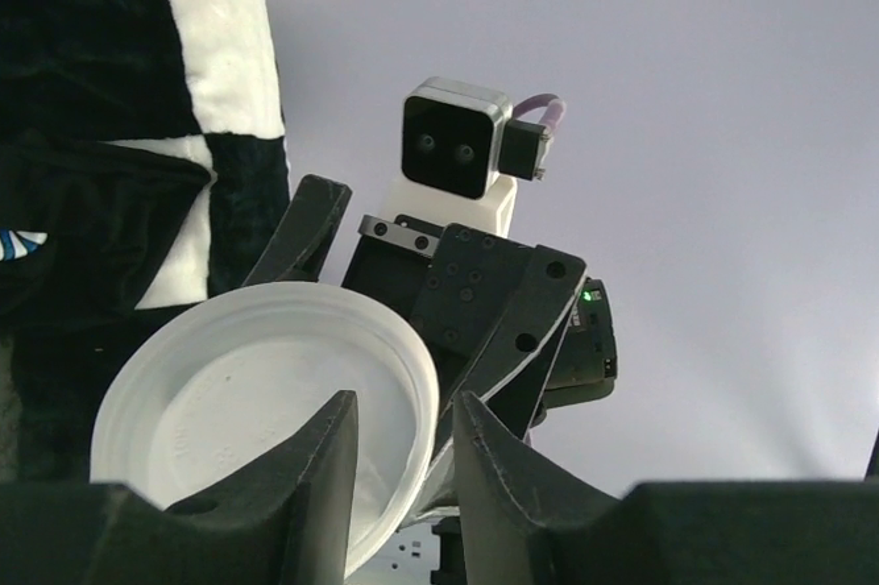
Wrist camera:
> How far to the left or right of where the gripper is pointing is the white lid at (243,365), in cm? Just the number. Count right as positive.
-5.0
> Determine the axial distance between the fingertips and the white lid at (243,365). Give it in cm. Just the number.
1.8
